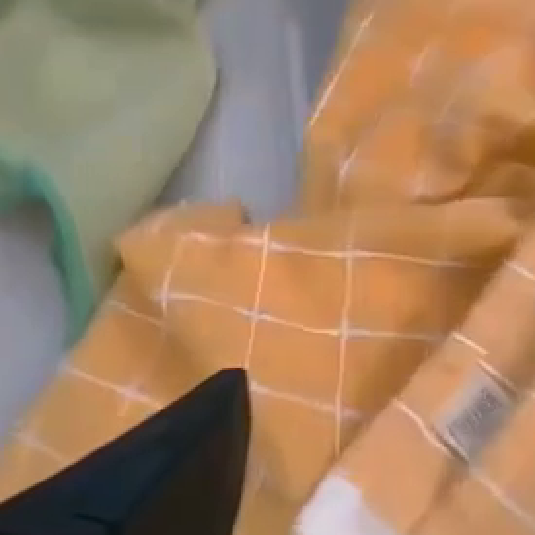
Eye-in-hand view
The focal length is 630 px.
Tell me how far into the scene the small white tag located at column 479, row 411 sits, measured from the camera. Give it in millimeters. 215 millimeters
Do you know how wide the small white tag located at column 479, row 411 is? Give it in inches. 0.7 inches
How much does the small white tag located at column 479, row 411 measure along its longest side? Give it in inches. 1.1 inches
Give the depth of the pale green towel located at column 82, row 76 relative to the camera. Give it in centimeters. 31.6 centimeters
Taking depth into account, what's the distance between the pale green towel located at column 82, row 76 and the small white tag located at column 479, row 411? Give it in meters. 0.252 meters
